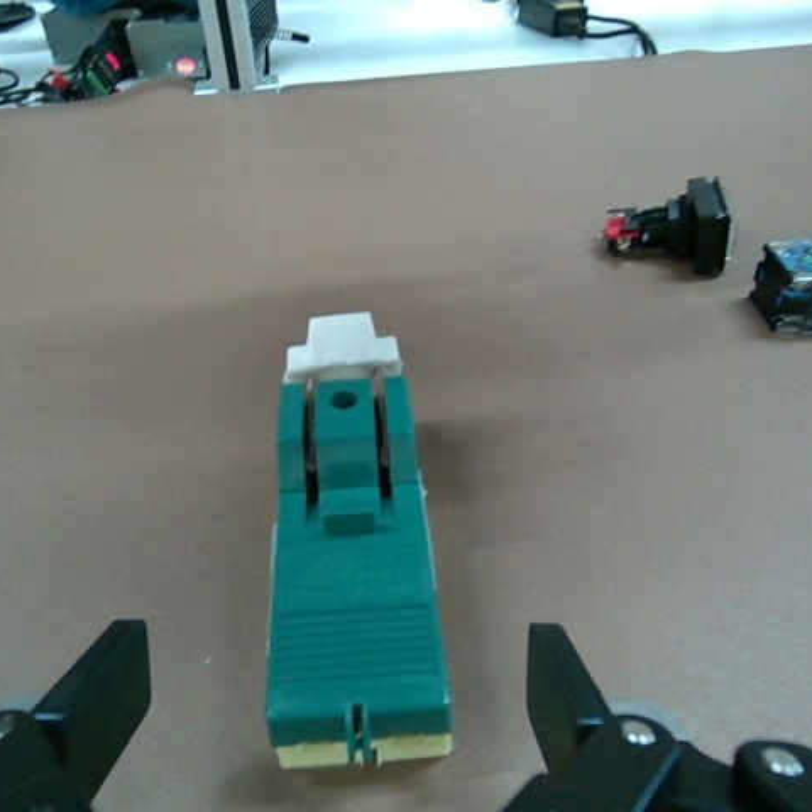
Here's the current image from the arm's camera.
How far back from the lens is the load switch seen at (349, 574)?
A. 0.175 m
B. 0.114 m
A
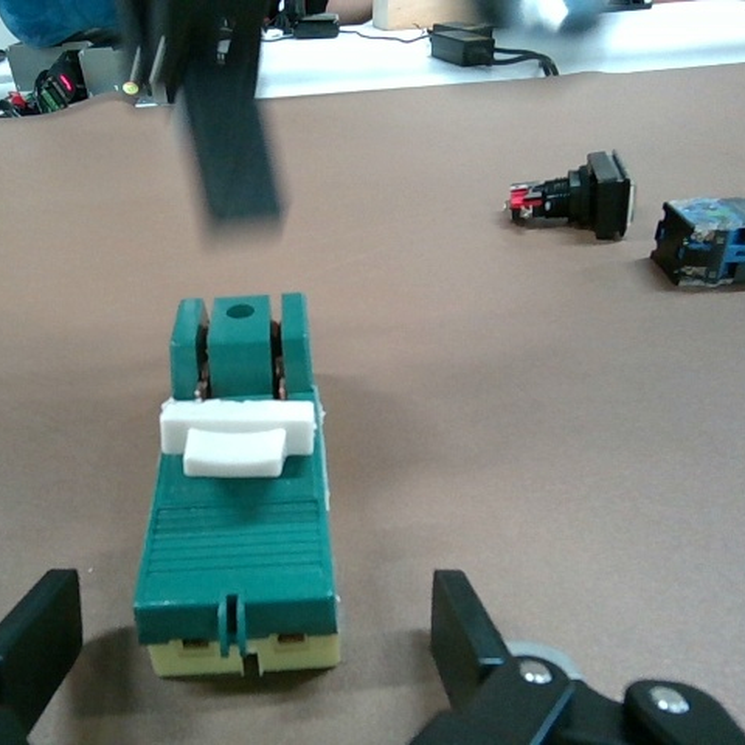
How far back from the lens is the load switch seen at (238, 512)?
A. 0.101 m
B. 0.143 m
B
